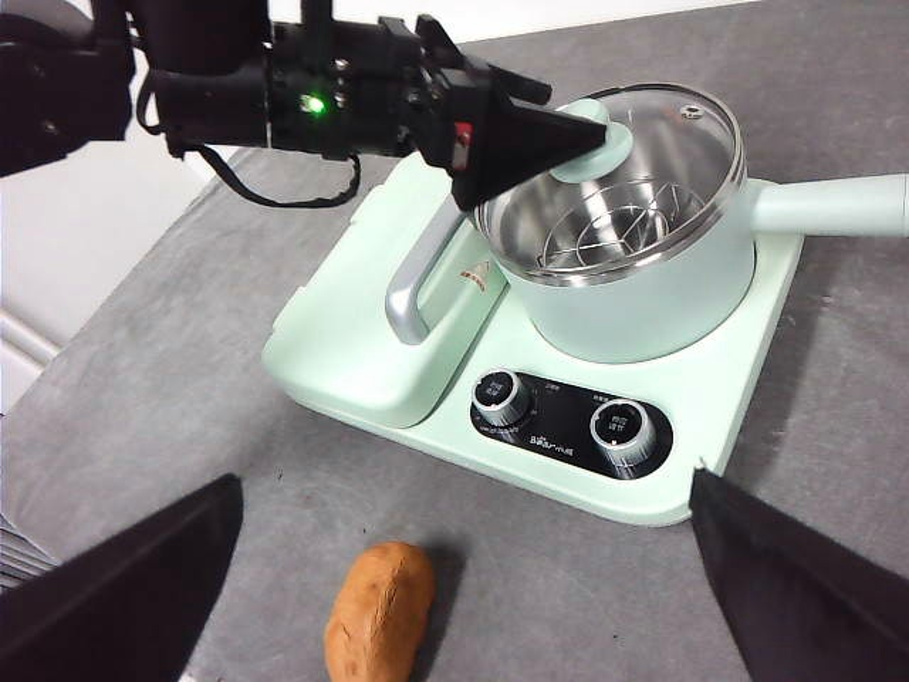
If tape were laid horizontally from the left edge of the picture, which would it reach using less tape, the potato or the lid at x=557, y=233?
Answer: the potato
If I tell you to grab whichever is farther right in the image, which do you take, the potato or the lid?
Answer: the lid
